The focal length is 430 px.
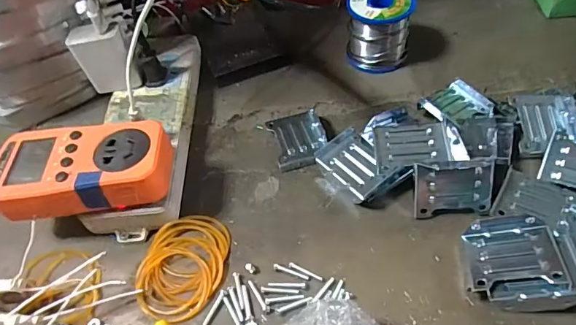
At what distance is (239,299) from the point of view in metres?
0.307

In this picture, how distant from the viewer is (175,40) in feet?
1.528

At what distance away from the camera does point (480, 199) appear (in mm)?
332

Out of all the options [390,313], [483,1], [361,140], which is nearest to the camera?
[390,313]

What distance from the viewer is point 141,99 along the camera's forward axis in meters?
0.409

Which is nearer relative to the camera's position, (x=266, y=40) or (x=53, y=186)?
(x=53, y=186)

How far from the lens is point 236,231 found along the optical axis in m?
0.346

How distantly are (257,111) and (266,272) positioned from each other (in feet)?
0.574

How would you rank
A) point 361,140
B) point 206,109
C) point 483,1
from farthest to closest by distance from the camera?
point 483,1 > point 206,109 > point 361,140

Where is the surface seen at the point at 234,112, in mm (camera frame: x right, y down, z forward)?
(-53, -50, 436)

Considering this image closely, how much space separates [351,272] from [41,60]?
0.353 m

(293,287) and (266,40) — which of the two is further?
(266,40)

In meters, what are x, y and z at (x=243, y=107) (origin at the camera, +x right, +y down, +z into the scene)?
(-0.045, -0.055, 0.440)

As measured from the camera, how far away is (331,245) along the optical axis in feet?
1.088

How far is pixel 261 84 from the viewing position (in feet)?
1.512

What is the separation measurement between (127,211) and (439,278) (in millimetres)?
239

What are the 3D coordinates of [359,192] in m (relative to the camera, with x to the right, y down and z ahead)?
(0.056, 0.024, 0.340)

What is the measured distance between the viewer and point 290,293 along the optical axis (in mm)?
308

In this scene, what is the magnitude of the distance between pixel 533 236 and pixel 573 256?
0.027 meters

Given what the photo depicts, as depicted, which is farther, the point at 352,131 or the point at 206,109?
the point at 206,109

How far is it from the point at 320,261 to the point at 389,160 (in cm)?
9.8

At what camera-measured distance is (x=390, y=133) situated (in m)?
0.358

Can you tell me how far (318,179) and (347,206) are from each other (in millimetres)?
38
